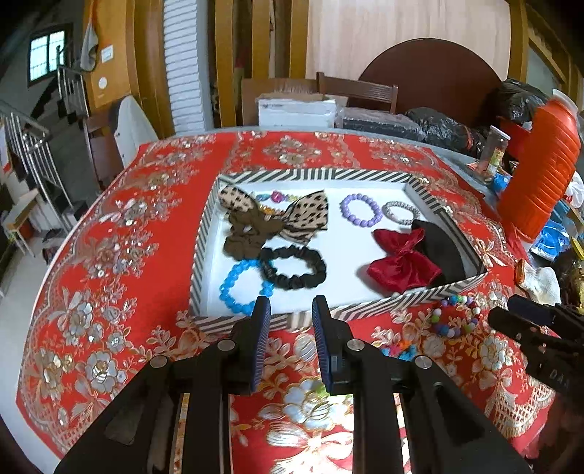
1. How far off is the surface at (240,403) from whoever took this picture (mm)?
146 mm
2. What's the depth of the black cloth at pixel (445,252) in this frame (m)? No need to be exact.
0.22 m
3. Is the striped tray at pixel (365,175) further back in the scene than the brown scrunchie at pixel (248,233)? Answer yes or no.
Yes
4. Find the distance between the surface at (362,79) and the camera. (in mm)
902 mm
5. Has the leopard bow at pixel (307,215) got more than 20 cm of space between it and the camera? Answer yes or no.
Yes
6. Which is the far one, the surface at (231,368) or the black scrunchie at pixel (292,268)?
The black scrunchie at pixel (292,268)
